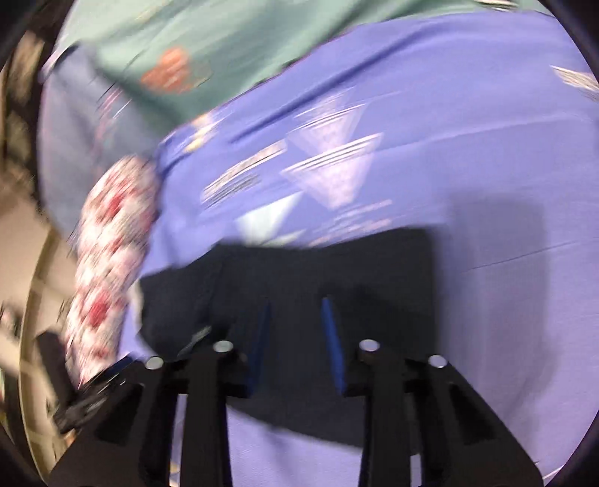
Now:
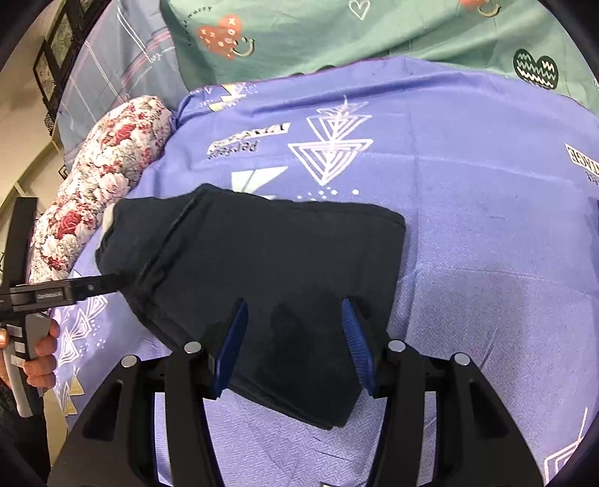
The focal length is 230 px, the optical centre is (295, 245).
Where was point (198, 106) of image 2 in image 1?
[176, 151]
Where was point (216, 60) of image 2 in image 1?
[173, 99]
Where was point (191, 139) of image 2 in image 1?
[185, 187]
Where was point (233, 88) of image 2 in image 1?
[203, 120]
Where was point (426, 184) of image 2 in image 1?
[450, 172]
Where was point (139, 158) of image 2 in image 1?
[142, 221]
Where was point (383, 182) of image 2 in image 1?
[406, 183]
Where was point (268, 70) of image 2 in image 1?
[232, 87]
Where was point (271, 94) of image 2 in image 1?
[245, 112]
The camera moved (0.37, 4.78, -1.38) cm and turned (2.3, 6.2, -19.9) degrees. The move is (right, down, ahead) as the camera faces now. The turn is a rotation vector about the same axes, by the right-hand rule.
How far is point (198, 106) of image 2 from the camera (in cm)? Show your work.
In image 1: (176, 151)
Lens distortion: too large to triangulate
Depth by eye ≈ 50.4 cm
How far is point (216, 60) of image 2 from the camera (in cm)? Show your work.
In image 1: (173, 99)
Lens distortion: too large to triangulate
Depth by eye ≈ 46.4 cm
